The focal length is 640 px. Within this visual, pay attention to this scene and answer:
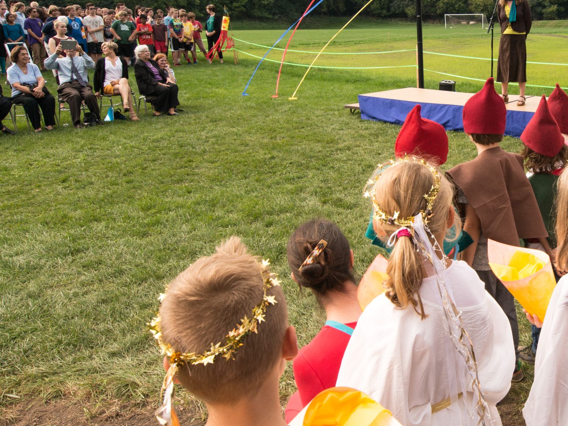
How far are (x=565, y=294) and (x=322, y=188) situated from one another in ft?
17.0

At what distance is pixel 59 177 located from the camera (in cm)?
837

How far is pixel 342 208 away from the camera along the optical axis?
654cm

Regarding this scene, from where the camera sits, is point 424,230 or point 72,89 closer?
point 424,230

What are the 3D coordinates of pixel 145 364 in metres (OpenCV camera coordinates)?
(-0.87, 0.97, 4.22)

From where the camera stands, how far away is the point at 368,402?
1.70 meters

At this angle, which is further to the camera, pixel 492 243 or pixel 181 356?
pixel 492 243

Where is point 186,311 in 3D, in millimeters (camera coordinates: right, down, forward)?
(-204, 213, 1412)

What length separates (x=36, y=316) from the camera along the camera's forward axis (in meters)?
4.92

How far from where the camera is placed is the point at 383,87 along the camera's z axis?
14.3m

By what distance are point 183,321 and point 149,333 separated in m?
3.51

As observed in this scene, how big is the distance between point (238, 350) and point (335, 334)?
99 centimetres

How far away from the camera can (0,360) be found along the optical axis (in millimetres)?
4385

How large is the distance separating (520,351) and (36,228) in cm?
483

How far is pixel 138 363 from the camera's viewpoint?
167 inches

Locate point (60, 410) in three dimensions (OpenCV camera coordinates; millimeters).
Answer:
(-1273, 1141, 3855)

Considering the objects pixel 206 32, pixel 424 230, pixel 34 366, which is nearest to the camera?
pixel 424 230

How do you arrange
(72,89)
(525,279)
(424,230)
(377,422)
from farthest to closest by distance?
(72,89) > (525,279) > (424,230) > (377,422)

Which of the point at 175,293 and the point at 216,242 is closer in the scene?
the point at 175,293

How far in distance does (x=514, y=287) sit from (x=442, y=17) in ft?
121

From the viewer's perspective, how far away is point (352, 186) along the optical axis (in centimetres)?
724

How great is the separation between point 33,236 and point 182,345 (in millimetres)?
5486

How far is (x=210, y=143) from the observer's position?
9754mm
